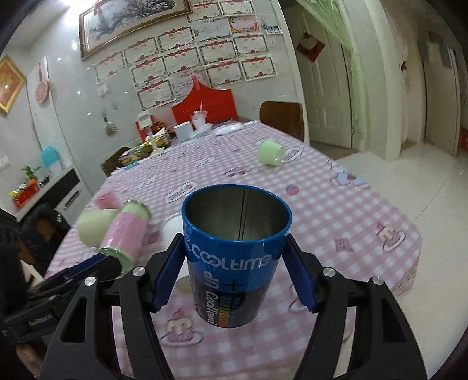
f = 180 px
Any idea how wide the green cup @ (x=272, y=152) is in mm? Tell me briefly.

Something like 56 millimeters.

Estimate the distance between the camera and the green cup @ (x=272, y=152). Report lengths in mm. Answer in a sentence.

Its depth is about 395 millimeters.

